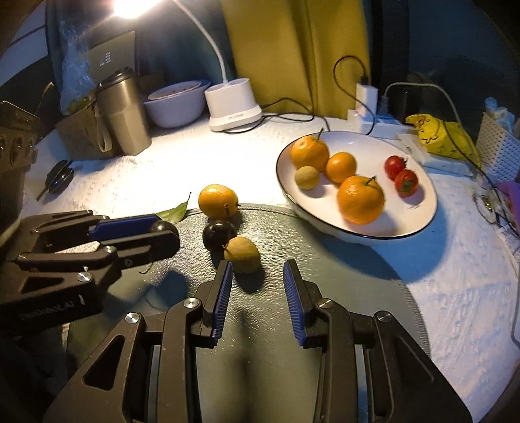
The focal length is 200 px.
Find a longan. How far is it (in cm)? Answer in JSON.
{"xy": [243, 254], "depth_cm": 13.7}
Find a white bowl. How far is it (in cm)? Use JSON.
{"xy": [177, 104], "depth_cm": 32.0}
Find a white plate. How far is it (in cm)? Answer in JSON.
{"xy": [419, 208], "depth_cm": 15.5}
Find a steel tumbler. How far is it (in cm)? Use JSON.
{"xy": [123, 115], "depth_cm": 26.0}
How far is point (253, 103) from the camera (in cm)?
36.0
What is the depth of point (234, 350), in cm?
10.9
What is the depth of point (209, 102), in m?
0.344
